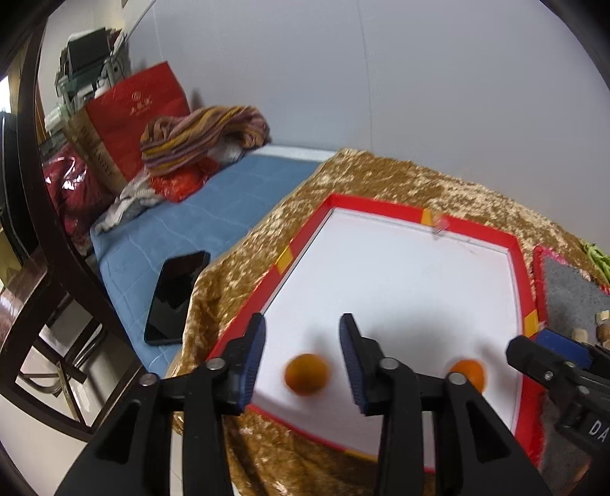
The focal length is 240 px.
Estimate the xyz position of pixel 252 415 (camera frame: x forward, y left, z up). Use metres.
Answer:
(0.147, 0.038, -0.118)

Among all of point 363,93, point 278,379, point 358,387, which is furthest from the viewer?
point 363,93

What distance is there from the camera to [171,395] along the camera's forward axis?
0.206ft

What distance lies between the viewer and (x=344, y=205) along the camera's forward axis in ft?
0.999

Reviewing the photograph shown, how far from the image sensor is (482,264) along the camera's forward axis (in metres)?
0.215

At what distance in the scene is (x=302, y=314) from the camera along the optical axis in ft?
0.696

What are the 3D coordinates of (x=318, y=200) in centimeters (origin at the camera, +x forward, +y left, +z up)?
(34.2, -2.4, 8.6)

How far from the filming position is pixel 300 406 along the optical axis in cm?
15.1

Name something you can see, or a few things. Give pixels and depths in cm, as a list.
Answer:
- red-rimmed white tray (374, 206): 28.6 cm
- black phone (177, 298): 24.3 cm
- gold cloth (400, 171): 36.0 cm
- blue bed (228, 206): 38.3 cm

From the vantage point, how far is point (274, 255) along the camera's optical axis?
27.8 centimetres

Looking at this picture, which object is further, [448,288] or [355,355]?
[448,288]

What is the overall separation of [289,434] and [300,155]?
480 mm

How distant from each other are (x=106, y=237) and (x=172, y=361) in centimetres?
39.3

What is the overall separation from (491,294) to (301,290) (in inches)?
8.06

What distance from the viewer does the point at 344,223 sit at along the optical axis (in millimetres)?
295

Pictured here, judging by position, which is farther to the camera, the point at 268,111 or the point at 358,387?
the point at 268,111

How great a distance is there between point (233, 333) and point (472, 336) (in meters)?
0.212

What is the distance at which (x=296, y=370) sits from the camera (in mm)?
147
